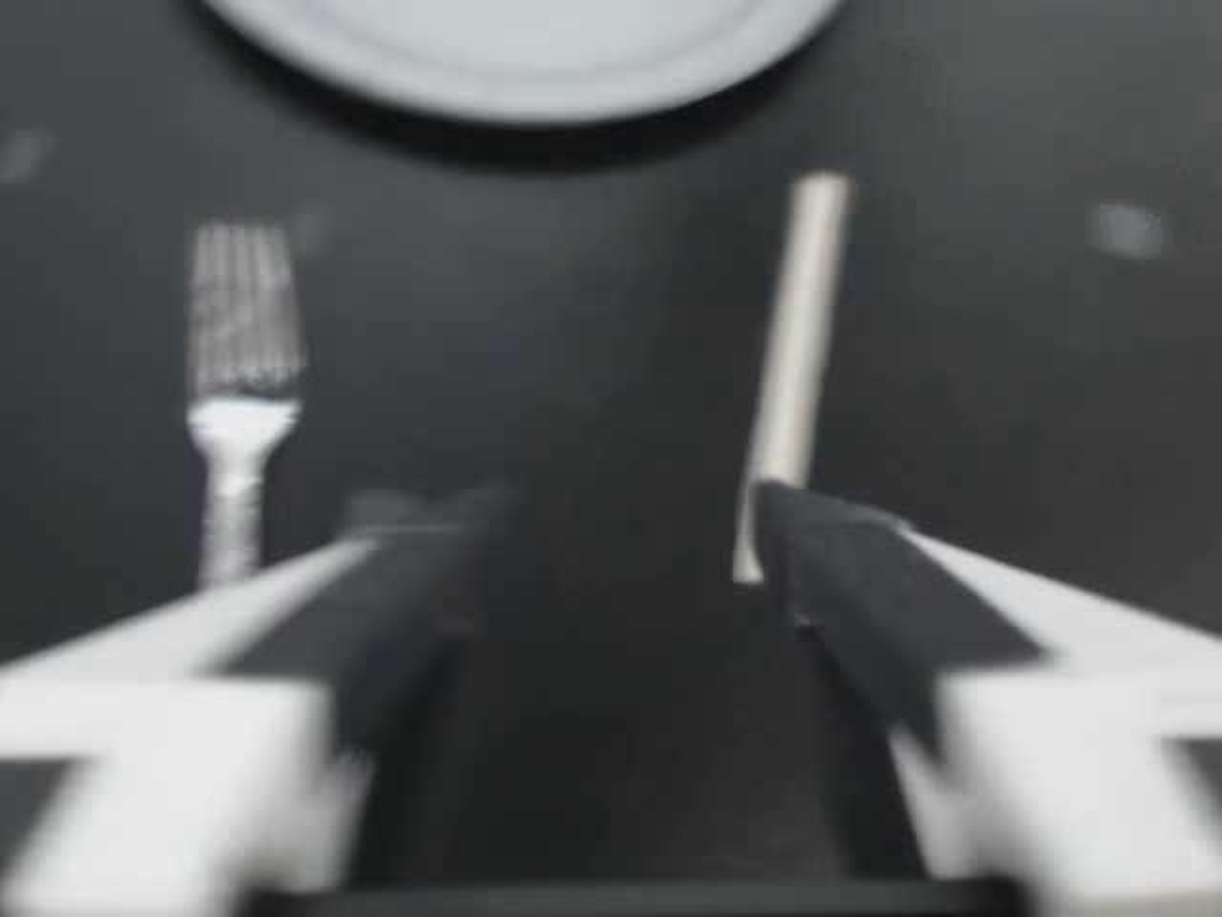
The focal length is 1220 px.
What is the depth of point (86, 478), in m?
0.334
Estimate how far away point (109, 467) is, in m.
0.336
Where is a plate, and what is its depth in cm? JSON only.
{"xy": [506, 62], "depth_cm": 41.1}
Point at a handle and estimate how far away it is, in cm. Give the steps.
Position in the image: (235, 482)
Edges: (206, 522), (259, 526)
Apparent size = sqrt((259 - 206)^2 + (526 - 522)^2) = 53 px
True size ≈ 1.4 cm
Depth = focal length * true size / apparent size = 1220 * 1.4 / 53 = 32.2 cm
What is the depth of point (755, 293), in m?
0.386
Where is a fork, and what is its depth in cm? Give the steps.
Position in the image: (243, 325)
Edges: (188, 405), (300, 405)
Apparent size = 300 - 188 = 112 px
True size ≈ 3.1 cm
Depth = focal length * true size / apparent size = 1220 * 3.1 / 112 = 33.8 cm
